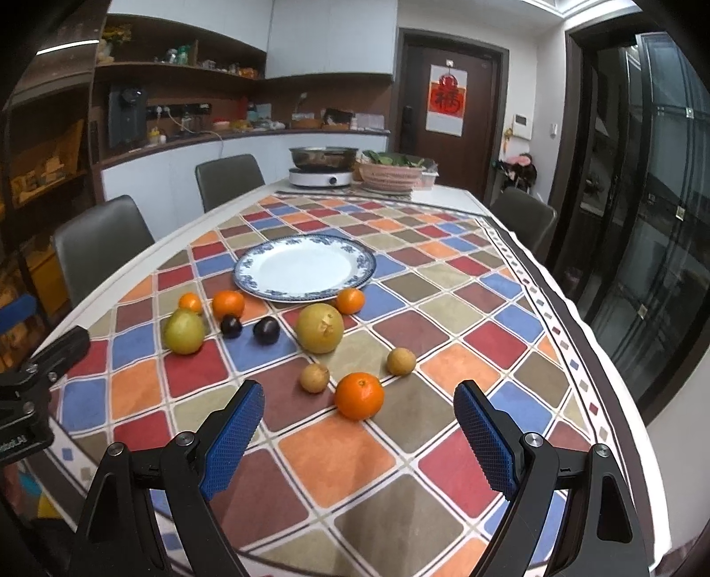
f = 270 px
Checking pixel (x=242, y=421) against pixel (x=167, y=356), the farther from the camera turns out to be pixel (x=167, y=356).
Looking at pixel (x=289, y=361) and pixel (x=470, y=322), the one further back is pixel (x=470, y=322).
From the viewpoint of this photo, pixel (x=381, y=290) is 0.385 m away.
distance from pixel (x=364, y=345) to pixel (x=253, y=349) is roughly 0.119 m
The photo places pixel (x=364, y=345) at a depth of 0.291 m.
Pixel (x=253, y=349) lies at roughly 0.275 m from the camera.
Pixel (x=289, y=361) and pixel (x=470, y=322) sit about 0.229 m from each other.
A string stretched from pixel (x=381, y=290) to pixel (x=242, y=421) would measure 0.314 m.
